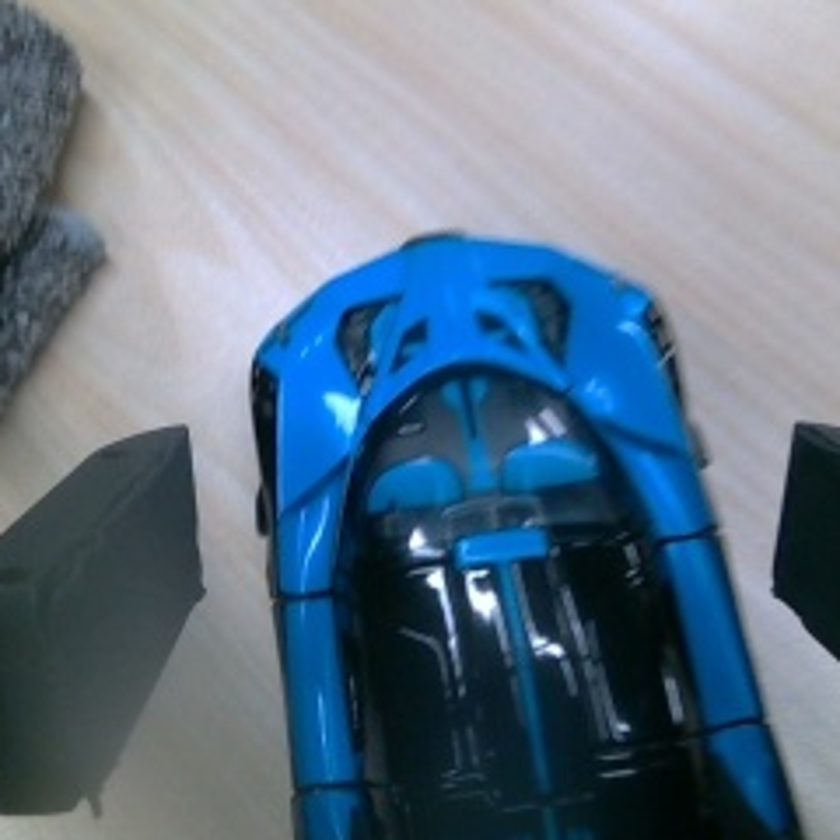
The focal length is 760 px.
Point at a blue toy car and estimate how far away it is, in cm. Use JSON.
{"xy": [526, 698], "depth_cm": 9.1}
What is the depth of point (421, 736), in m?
0.094
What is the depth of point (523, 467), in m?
0.108
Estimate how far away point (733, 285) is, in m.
0.147
